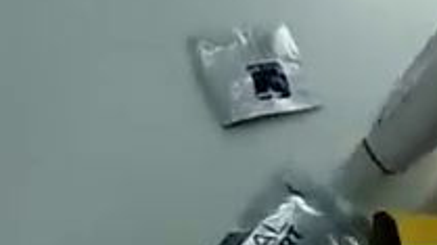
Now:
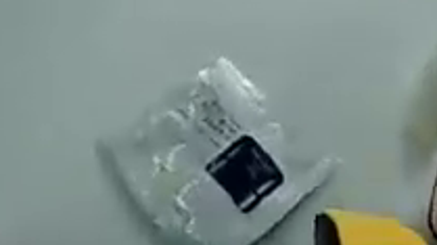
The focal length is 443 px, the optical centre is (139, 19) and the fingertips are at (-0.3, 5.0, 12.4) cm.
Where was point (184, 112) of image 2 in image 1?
[245, 34]
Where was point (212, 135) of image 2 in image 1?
[257, 53]
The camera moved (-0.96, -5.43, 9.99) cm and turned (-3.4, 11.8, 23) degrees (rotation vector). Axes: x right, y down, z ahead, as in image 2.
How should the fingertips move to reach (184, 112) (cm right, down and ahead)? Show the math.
Same point in image 1: (245, 34)
Lens distortion: small
With the camera's turn undone = (245, 34) rotated by (3.4, -11.8, -23) degrees = (147, -15)
Parallax in y = -15 - 112 = -127 px
Pixels from centre = -15 - 19 = -34 px
Depth = (focal length × move down - pixels from centre × move ahead) / parallax = (443 × (-5.43) - (-34) × 9.99) / (-127) = (-2405.49 - (-339.66)) / (-127) = -2065.83 / (-127) = 16.3 cm
Right of the camera = (x - centre x) × depth / focal length = (184 - 139) × 16.3 / 443 = 1.7 cm
Down from the camera = (y - centre y) × depth / focal length = (112 - 19) × 16.3 / 443 = 3.4 cm
From the fingertips = (right, down, depth) - fingertips = (1.7, 3.4, 16.3) - (-0.3, 5.0, 12.4) = (2.0, -1.6, 3.9) cm
If I closed now, would that point be between the fingertips? no
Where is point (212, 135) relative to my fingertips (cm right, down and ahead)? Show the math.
Same point in image 1: (257, 53)
Lens distortion: small
With the camera's turn undone = (257, 53) rotated by (3.4, -11.8, -23) degrees = (164, -3)
Parallax in y = -3 - 135 = -138 px
Pixels from centre = -3 - 19 = -22 px
Depth = (focal length × move down - pixels from centre × move ahead) / parallax = (443 × (-5.43) - (-22) × 9.99) / (-138) = (-2405.49 - (-219.78)) / (-138) = -2185.71 / (-138) = 15.8 cm
Right of the camera ≈ 2.7 cm
Down from the camera ≈ 4.3 cm
From the fingertips = (right, down, depth) - fingertips = (2.7, 4.3, 15.8) - (-0.3, 5.0, 12.4) = (3.0, -0.7, 3.4) cm
If I closed now, would that point be between the fingertips? no
